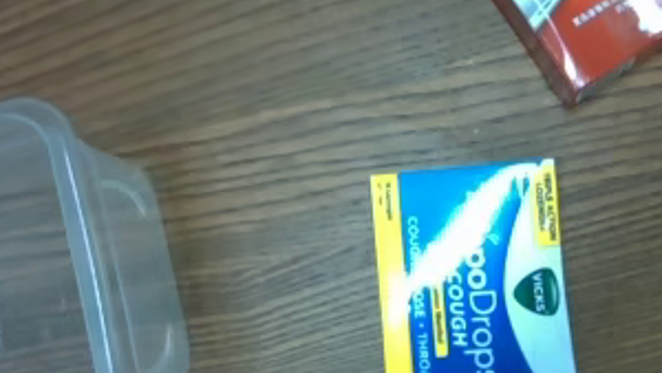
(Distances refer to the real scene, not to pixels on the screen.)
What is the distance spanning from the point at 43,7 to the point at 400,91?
194mm

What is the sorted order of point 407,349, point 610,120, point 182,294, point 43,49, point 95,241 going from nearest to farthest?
1. point 95,241
2. point 407,349
3. point 610,120
4. point 182,294
5. point 43,49

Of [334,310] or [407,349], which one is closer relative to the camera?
[407,349]

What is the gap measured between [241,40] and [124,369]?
175mm

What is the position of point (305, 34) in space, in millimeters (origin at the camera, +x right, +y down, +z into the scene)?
(-12, -76, 359)

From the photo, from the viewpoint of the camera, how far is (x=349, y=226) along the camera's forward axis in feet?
1.132

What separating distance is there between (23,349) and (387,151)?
204 mm

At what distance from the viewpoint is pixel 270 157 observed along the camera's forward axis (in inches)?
14.00

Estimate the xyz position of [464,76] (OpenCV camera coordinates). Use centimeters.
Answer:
(6.5, -5.4, 34.2)

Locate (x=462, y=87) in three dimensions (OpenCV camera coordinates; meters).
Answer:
(0.064, -0.048, 0.342)

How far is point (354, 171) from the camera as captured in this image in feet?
1.140

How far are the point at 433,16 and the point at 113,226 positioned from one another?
0.177 metres

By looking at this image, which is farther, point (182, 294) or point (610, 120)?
point (182, 294)

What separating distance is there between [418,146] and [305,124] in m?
0.056

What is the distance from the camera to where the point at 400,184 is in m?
0.314

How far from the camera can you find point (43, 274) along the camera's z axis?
0.370m

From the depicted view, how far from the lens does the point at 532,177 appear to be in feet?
0.993

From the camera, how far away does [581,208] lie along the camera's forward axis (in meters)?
0.326

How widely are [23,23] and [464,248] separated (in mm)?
258

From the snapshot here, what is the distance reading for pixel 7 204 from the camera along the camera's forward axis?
14.83 inches

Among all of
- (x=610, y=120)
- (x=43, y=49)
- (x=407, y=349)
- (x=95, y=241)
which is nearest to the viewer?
(x=95, y=241)

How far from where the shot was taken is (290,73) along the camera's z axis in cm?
35.8
